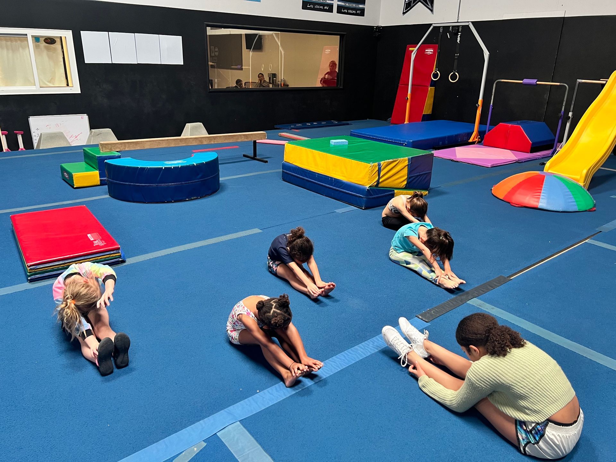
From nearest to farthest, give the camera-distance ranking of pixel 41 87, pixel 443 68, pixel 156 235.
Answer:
pixel 156 235 < pixel 41 87 < pixel 443 68

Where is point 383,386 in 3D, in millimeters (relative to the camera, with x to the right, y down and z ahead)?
(489, 1006, 2820)

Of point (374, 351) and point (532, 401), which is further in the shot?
point (374, 351)

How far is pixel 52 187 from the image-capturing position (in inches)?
265

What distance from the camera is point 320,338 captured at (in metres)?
3.28

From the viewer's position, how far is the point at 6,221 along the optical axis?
538 cm

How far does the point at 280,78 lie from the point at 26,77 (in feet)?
24.2

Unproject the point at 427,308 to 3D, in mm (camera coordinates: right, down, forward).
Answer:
(1023, 664, 3721)

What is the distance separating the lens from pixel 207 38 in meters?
10.9

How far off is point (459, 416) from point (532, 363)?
63cm

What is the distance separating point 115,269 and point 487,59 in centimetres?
949

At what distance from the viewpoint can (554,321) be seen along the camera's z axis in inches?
141

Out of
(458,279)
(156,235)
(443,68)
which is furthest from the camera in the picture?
(443,68)

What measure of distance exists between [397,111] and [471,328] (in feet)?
40.8

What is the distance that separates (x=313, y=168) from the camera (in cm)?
689

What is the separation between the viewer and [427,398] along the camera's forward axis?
8.95 feet

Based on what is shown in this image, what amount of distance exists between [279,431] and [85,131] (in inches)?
366

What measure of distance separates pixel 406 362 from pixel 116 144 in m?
5.74

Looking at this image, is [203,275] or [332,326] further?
[203,275]

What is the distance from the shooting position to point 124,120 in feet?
33.2

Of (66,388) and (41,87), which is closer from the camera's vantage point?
(66,388)

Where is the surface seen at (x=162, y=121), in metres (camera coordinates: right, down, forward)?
(-3.57, -2.68, 10.68)

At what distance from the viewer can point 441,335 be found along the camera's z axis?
335 centimetres
